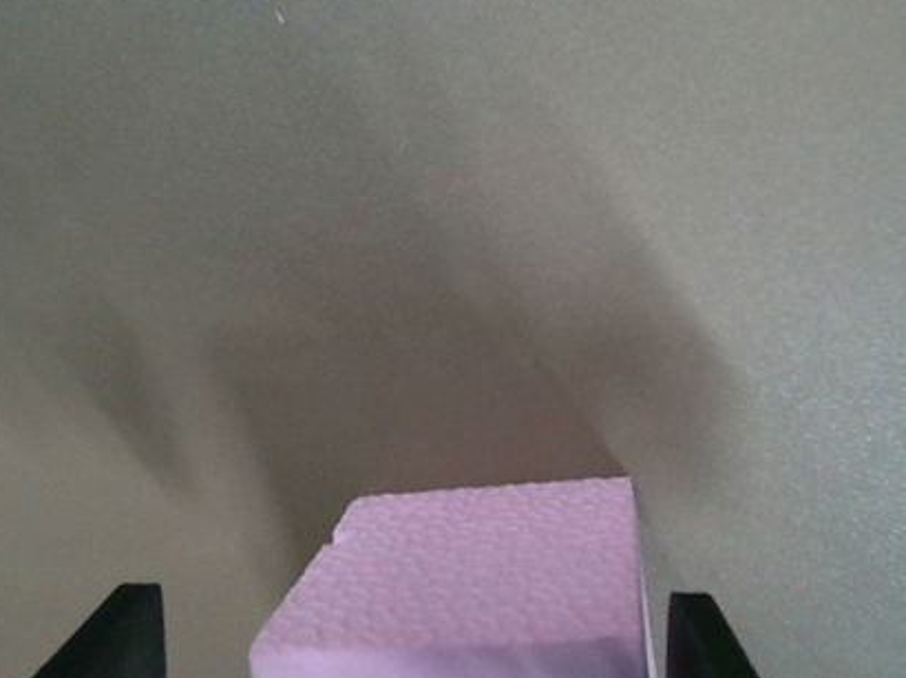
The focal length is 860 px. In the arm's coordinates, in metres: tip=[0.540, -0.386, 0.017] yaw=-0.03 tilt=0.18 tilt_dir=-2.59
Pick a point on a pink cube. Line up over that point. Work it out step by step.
Pink cube: pixel (462, 657)
Where the gripper would land: (417, 635)
Error right in the image ≈ 0.015 m
Error up in the image ≈ 0.018 m (as if seen from straight overhead; perspective puts the point's pixel below the landing spot)
Image right, in the arm's axes = (cos(yaw), sin(yaw)) = (cos(-0.03), sin(-0.03)) = (1.000, -0.030)
Image up, in the arm's axes = (-sin(yaw), cos(yaw)) = (0.030, 1.000)
Move = error right · image right + error up · image up = 0.015 · (1.000, -0.030) + 0.018 · (0.030, 1.000) = (0.016, 0.018) m
Target = tip + move = (0.540, -0.386) + (0.016, 0.018) = (0.556, -0.368) m
Length of the move = √(0.016² + 0.018²) = 0.024 m
Already lined up (within 0.02 m)? 0.024 ≥ 0.02, so no
